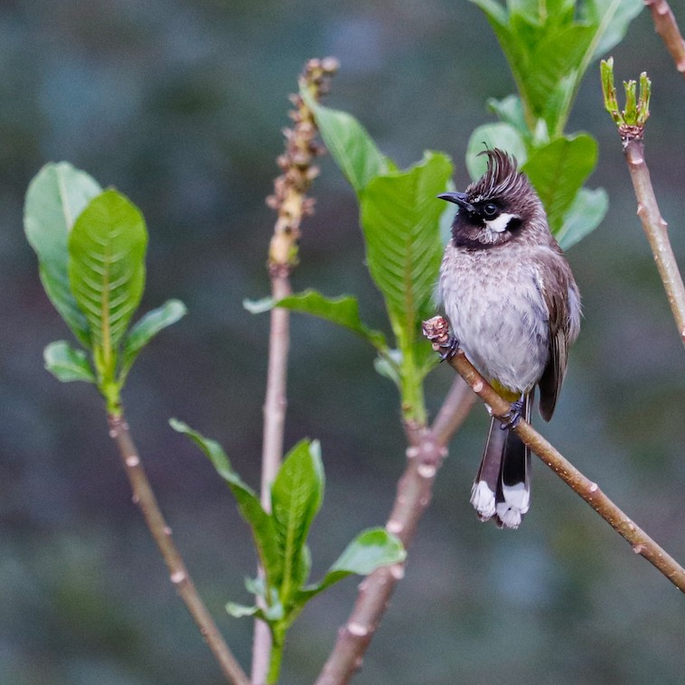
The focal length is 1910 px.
### Give your best guess for how wide the bird at pixel (x=508, y=316) is. Use cm. Leave out the unit.
6.7

### Which has the bigger maximum extent, the green leaf at pixel (x=54, y=229) or the branch at pixel (x=281, y=287)?
branch

